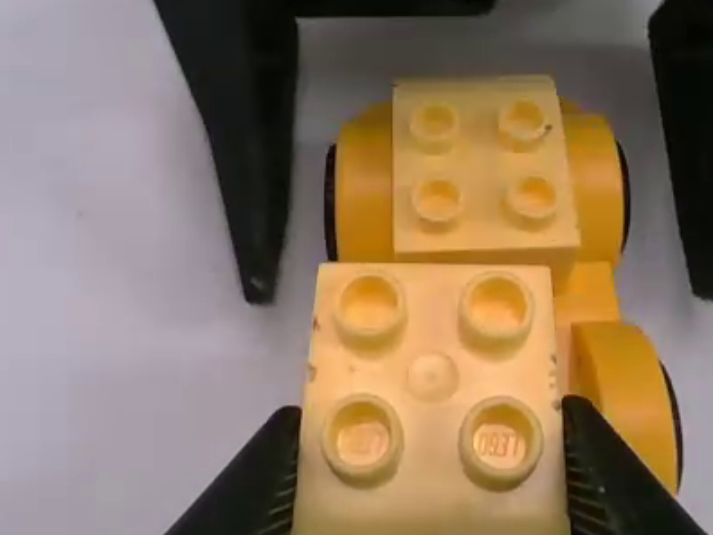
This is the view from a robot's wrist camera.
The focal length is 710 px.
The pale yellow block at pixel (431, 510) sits 0.7 inches from the gripper's fingertips.
